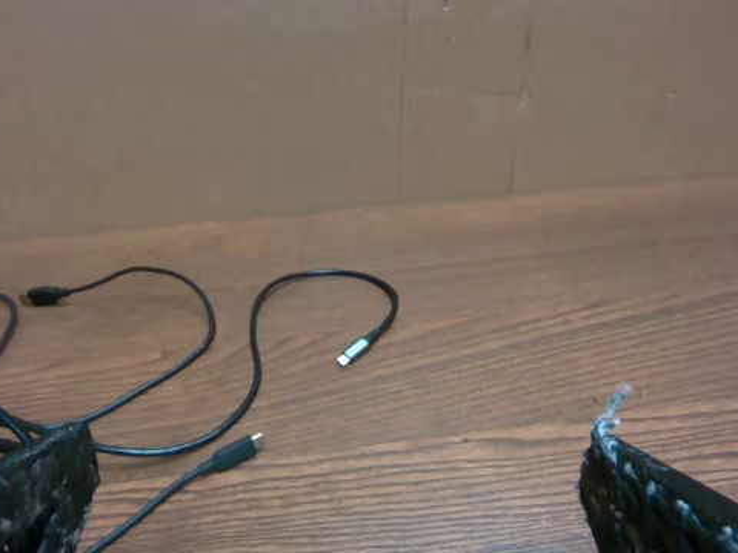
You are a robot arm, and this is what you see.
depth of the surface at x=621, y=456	8.5cm
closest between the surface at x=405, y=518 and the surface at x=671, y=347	the surface at x=405, y=518
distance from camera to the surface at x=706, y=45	60.5cm
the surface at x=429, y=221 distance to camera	57.9cm
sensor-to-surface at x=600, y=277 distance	46.6cm
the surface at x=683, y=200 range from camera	61.8cm
